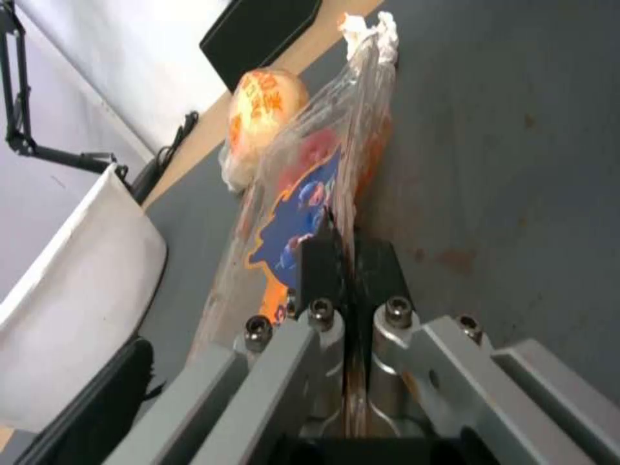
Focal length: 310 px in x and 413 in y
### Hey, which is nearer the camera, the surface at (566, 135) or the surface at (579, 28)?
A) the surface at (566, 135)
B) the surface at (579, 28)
A

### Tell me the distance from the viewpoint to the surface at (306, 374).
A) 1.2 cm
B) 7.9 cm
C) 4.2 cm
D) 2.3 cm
B

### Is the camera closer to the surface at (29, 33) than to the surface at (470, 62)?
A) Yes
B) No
B

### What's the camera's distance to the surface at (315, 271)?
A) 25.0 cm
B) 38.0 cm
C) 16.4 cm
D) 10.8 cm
D

